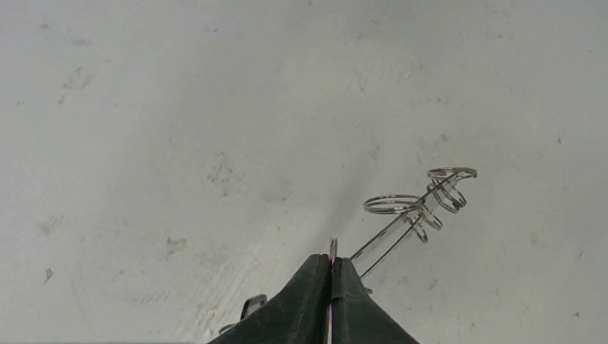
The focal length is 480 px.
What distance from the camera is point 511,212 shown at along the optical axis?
38.8 cm

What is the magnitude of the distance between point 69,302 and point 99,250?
45mm

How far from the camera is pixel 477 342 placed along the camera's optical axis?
1.190 ft

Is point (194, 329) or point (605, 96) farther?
point (605, 96)

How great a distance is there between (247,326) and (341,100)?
1.109 feet

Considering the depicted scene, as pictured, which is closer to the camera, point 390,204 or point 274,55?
point 390,204

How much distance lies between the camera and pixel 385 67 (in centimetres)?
41.9

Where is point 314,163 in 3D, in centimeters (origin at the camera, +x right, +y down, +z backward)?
(1.0, -0.7, -39.8)

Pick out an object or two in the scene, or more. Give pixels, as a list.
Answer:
- keyring (394,198)

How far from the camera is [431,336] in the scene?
0.364 m

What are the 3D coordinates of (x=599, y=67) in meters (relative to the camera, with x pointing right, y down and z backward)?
(0.272, -0.097, -0.421)

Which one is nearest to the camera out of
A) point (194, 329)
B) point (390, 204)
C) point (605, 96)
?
point (194, 329)

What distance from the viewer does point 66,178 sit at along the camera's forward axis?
1.292ft

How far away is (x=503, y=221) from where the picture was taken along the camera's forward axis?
387mm

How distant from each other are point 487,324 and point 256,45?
0.304 m

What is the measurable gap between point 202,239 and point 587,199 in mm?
328

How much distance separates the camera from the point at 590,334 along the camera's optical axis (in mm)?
364

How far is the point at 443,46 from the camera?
0.424 metres
